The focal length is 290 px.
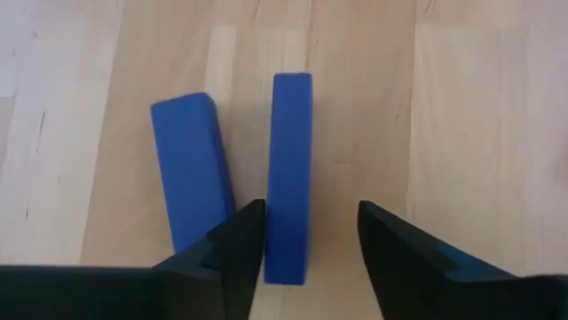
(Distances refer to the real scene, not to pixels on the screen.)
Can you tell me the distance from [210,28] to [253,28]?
0.80 inches

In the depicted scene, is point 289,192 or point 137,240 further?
point 137,240

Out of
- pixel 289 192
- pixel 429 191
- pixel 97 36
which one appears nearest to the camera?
pixel 289 192

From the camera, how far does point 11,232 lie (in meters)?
0.132

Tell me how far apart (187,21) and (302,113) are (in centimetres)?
8.0

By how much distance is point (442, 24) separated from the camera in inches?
4.90

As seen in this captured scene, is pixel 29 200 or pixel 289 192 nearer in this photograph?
pixel 289 192

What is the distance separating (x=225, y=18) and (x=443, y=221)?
0.131m

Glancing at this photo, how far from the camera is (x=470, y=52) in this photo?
0.122 meters

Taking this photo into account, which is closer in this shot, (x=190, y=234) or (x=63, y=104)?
(x=190, y=234)

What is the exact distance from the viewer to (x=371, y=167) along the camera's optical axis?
0.121m

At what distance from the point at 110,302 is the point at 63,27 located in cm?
16.2

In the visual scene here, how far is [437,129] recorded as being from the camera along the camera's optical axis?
0.395 ft

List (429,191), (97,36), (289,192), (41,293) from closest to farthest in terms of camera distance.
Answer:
(41,293) → (289,192) → (429,191) → (97,36)

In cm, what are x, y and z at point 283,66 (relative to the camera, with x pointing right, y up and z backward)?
(-0.1, 4.3, -12.9)

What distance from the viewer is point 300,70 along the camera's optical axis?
128 millimetres

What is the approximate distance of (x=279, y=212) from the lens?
98 millimetres

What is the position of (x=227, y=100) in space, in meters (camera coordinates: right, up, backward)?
(-0.027, 0.028, -0.129)

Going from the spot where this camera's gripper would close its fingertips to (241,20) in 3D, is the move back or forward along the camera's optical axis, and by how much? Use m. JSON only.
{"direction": "forward", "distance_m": 0.023}

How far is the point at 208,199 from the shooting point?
0.362 ft

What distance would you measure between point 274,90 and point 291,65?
32mm

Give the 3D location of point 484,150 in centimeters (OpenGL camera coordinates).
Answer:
(8.2, 0.5, -11.8)

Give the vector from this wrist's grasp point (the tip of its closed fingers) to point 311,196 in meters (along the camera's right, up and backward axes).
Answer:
(0.001, 0.005, -0.012)

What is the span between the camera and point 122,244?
5.00 inches

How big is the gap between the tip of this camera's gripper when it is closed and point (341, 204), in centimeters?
1.7

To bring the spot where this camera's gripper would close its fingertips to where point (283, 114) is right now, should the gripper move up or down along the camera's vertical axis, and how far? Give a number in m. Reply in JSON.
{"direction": "up", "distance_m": 0.036}
